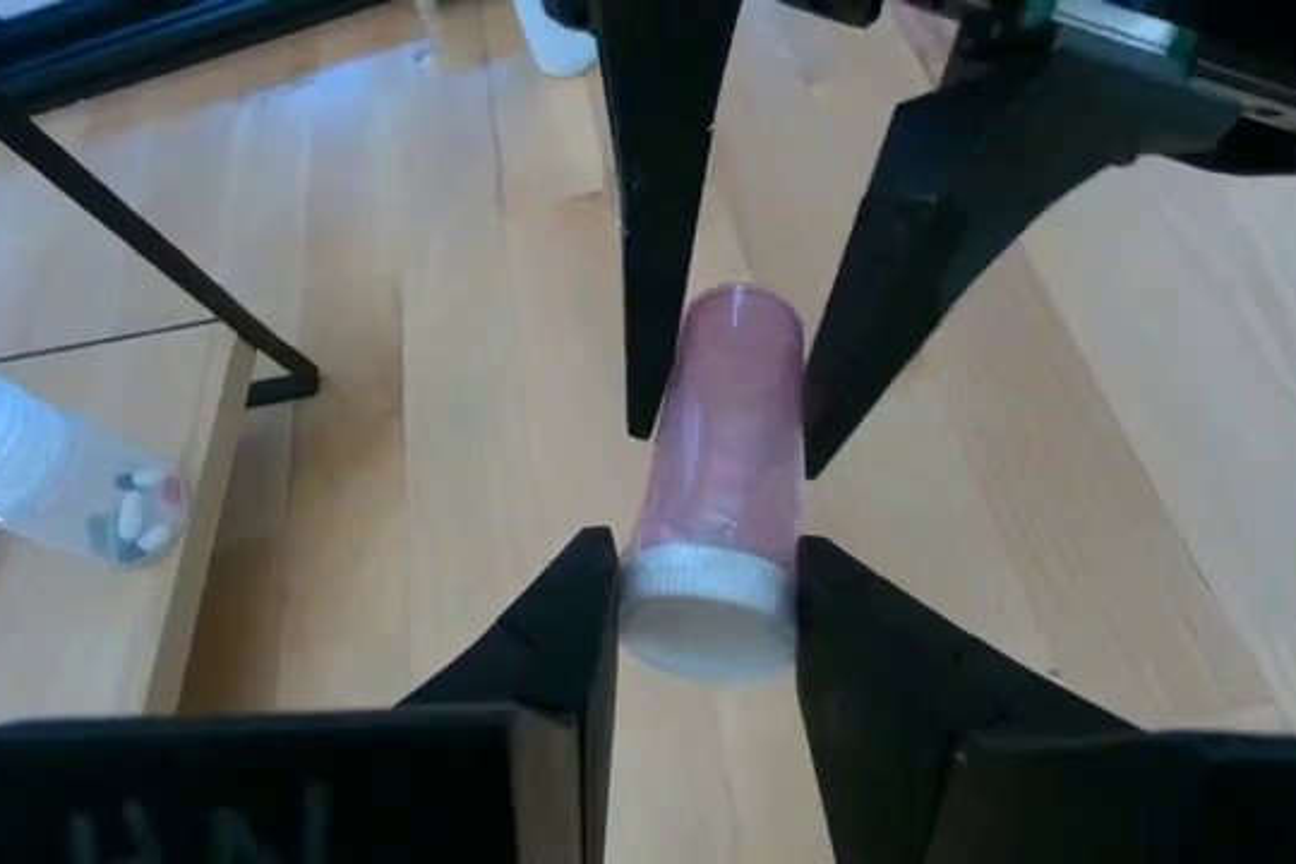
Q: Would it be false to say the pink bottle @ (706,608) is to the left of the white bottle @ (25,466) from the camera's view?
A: Yes
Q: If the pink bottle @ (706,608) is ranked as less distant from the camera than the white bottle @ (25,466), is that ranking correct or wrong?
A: Correct
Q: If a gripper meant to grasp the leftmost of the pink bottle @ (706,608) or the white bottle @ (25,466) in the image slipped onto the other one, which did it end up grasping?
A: The pink bottle
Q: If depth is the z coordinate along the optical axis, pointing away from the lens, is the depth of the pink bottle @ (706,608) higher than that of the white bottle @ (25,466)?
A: No
